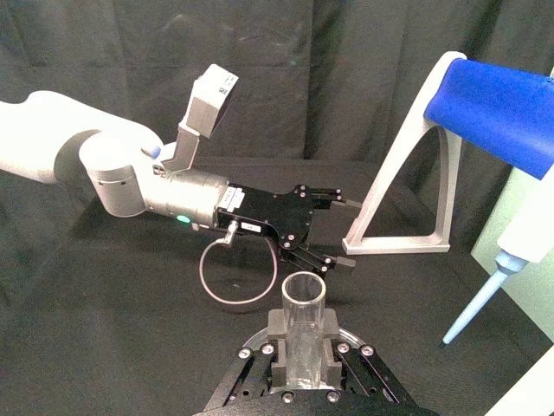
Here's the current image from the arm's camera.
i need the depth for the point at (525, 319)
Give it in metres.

0.415 m

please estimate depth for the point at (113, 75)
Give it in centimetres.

70.9 cm

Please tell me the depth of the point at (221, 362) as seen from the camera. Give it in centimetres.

33.4 cm

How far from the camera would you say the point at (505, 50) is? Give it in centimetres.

68.7 cm

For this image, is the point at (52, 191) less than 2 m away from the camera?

Yes

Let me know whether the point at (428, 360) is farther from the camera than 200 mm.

Yes

